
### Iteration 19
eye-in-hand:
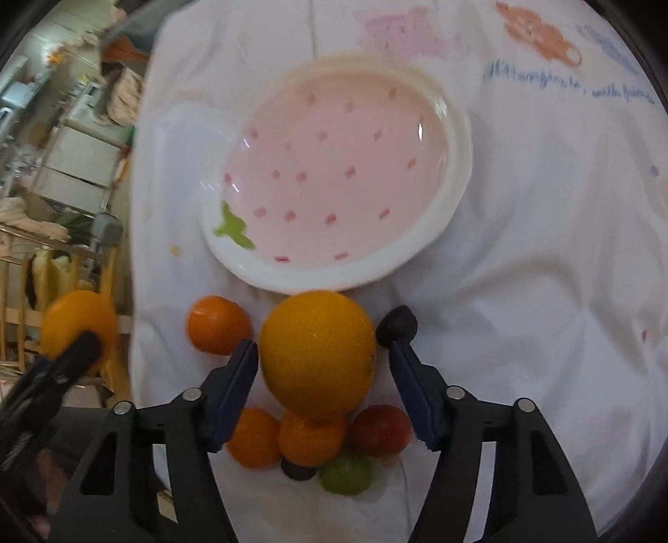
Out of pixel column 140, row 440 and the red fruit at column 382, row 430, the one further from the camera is the red fruit at column 382, row 430.
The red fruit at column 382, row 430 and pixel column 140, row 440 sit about 11.0 centimetres from each other.
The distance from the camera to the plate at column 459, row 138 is 12.2 centimetres.

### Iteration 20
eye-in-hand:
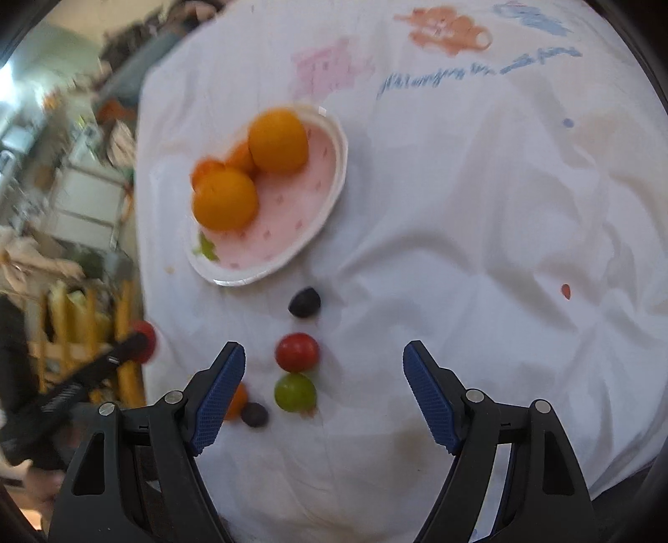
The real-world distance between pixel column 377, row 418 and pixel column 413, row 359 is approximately 7.1 centimetres.
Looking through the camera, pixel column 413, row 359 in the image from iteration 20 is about 10.2 centimetres away.

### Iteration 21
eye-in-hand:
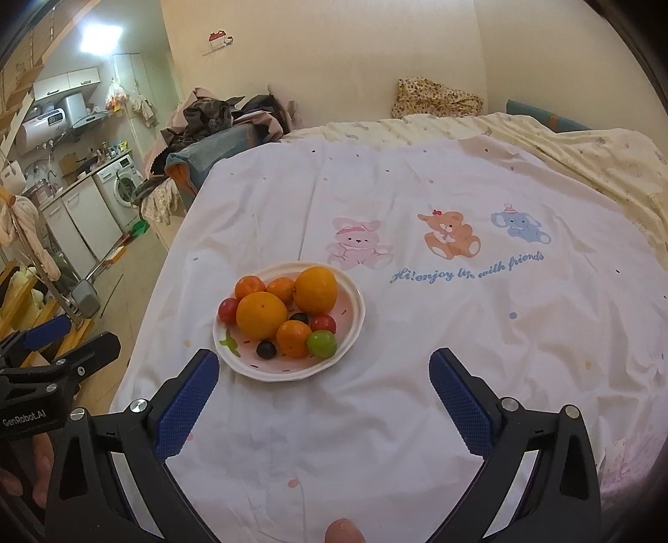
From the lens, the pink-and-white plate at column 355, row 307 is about 32.0 centimetres away.
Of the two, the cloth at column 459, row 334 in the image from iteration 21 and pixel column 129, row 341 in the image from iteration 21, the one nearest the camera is the cloth at column 459, row 334 in the image from iteration 21.
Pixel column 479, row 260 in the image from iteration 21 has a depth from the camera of 35.0 centimetres.
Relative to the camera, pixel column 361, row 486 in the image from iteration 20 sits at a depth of 12.8 centimetres.
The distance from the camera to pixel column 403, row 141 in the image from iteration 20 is 17.6 centimetres.
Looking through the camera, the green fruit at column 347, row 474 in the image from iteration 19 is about 11.5 centimetres away.
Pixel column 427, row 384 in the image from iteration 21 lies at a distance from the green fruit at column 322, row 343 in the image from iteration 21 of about 12.0 centimetres.
